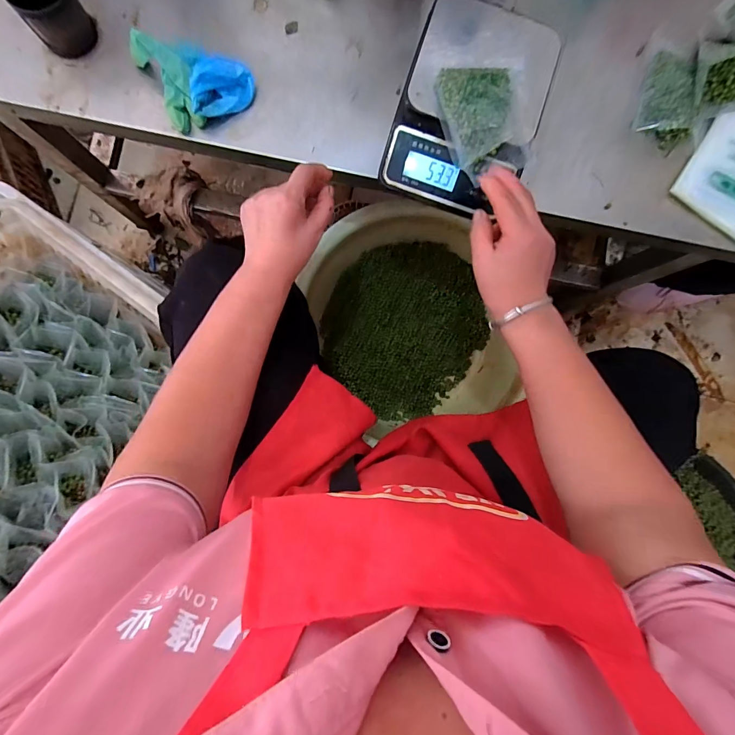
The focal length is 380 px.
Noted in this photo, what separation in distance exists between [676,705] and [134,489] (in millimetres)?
307

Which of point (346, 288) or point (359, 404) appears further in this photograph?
point (346, 288)

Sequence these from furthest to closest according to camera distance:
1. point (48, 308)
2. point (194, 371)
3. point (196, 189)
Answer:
1. point (196, 189)
2. point (48, 308)
3. point (194, 371)

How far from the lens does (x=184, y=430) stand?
1.011ft

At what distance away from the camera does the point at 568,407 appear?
1.117 ft

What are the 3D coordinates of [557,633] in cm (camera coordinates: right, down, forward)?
(8.9, 12.5, 18.0)

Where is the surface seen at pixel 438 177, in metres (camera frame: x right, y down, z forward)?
(0.080, -0.215, 0.435)

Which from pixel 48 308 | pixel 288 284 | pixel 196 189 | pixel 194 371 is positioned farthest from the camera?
pixel 196 189

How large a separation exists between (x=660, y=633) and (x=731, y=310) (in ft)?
3.539

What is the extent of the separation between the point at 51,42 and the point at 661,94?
0.704m

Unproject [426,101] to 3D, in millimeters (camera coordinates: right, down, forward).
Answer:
(63, -283, 408)

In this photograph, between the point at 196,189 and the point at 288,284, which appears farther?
the point at 196,189

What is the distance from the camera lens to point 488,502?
28.7 centimetres

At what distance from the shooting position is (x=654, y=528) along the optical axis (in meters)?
0.283

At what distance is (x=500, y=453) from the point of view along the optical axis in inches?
19.72

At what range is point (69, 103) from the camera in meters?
0.434

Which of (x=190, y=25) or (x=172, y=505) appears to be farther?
(x=190, y=25)

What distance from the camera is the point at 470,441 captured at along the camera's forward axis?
0.517 metres

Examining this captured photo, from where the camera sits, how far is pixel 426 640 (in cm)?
18.3

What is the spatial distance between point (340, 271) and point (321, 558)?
1.567ft

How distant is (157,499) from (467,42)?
52.8cm

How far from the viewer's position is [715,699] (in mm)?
159

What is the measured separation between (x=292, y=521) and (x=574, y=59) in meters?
0.616
